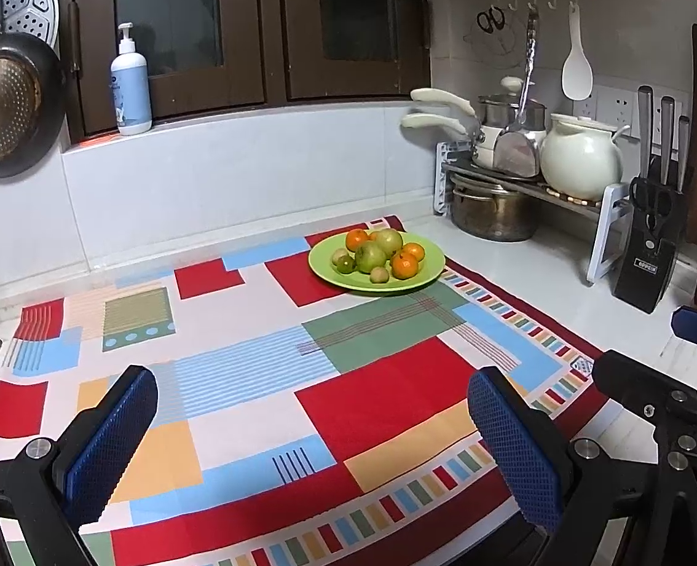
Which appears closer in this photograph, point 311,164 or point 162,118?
point 162,118

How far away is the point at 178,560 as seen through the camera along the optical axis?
0.20m

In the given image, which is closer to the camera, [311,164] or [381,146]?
[311,164]

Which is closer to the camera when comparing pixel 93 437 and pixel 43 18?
pixel 93 437

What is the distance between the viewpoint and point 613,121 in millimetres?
563

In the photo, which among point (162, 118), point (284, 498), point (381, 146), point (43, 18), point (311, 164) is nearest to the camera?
point (284, 498)

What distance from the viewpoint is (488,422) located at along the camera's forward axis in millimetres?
99

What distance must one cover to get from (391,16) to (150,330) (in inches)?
30.45

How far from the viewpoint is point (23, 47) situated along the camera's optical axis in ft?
0.97

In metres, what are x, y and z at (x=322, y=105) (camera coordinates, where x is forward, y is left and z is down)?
(0.653, 0.044, -0.333)

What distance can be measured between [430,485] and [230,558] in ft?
0.55

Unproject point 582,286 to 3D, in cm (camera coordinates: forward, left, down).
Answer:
(54.8, -39.6, 1.2)

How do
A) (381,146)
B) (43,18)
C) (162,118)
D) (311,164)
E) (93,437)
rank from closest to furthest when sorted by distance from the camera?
(93,437) < (43,18) < (162,118) < (311,164) < (381,146)

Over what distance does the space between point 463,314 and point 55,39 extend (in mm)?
721

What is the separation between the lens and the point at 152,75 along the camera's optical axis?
1.670ft

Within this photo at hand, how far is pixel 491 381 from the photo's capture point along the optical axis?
0.10 metres

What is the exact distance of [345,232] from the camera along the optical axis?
70.0cm

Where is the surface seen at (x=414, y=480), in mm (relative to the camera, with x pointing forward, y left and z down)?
(283, -58, 165)

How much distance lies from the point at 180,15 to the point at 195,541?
28.86 inches

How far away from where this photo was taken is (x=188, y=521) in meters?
0.24

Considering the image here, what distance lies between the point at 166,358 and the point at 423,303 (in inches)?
13.64

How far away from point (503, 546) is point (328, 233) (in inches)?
23.22

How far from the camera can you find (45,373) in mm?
362
